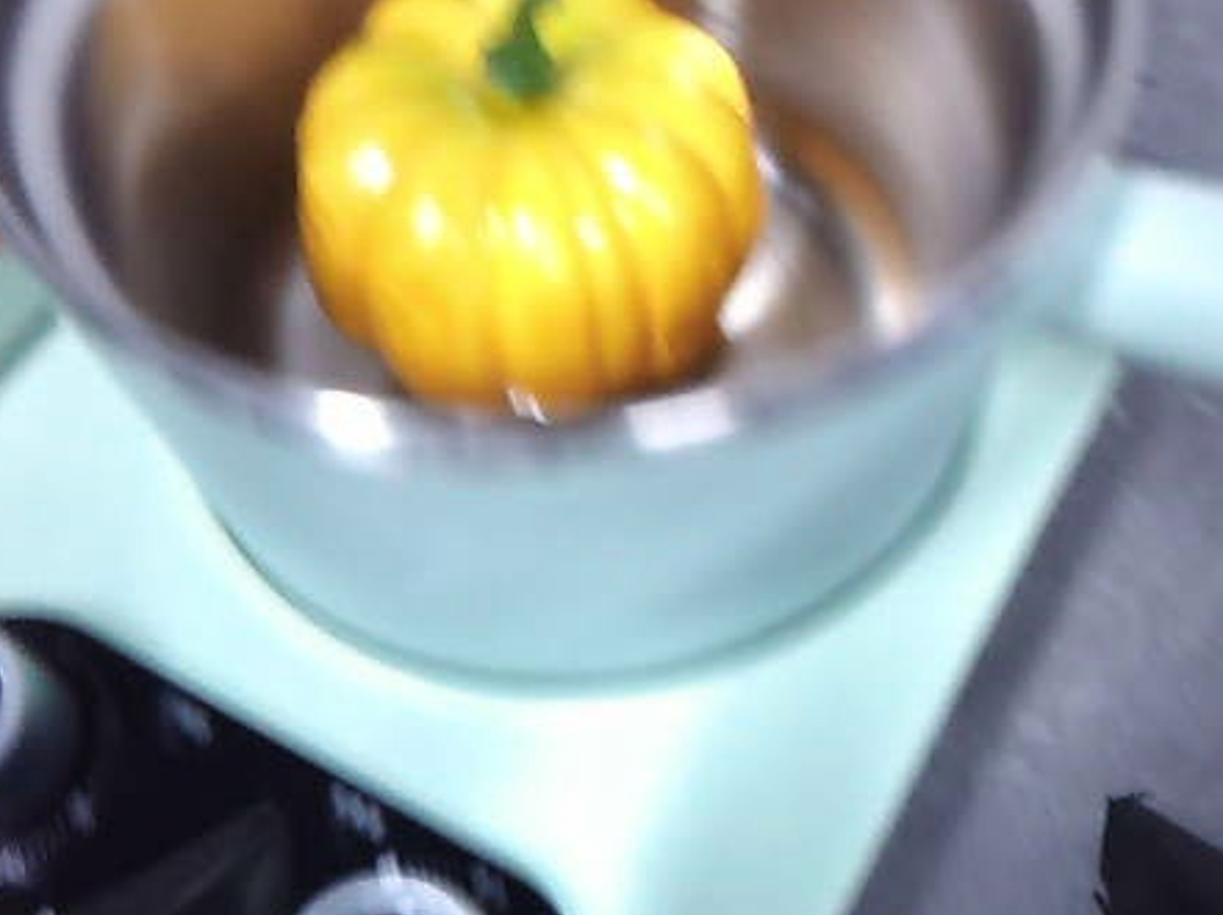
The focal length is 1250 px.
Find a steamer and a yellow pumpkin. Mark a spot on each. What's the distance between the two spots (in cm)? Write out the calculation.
Steamer: at (614, 536), depth ≈ 15.9 cm
Yellow pumpkin: at (531, 176), depth ≈ 19.9 cm
Gap in the image plane ≈ 6.0 cm
Depth gap = 19.9 − 15.9 = 4.0 cm
Straight-line distance = √(gap in the image plane² + depth gap²) = √(6.0² + 4.0²) = 7.2 cm
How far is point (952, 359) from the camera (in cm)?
15.4
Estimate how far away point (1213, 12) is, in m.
0.362
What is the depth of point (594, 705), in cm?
21.2
